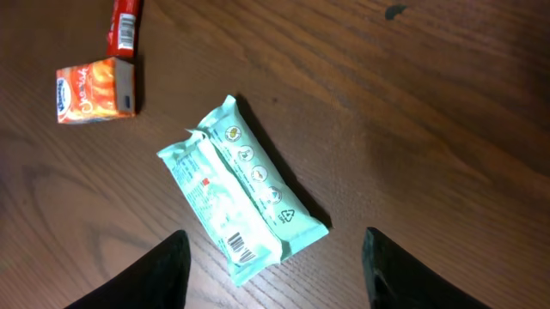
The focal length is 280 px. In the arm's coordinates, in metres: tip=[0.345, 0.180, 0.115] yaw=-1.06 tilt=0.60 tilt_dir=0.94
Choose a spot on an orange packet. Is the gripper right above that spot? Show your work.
Orange packet: at (94, 91)
Spot straight below the gripper: (315, 218)
Error right in the image ≈ -0.193 m
Error up in the image ≈ 0.106 m
Image right, in the arm's axes = (cos(yaw), sin(yaw)) = (cos(-1.06), sin(-1.06)) = (0.489, -0.872)
Image up, in the arm's axes = (-sin(yaw), cos(yaw)) = (0.872, 0.489)
Move = error right × image right + error up × image up = -0.193 × (0.489, -0.872) + 0.106 × (0.872, 0.489) = (-0.002, 0.220) m
Target = tip + move = (0.345, 0.180) + (-0.002, 0.220) = (0.343, 0.400) m
Length of the move = √((-0.002)² + 0.220²) = 0.220 m
Lined up (within 0.02 m)? 0.220 ≥ 0.02, so no
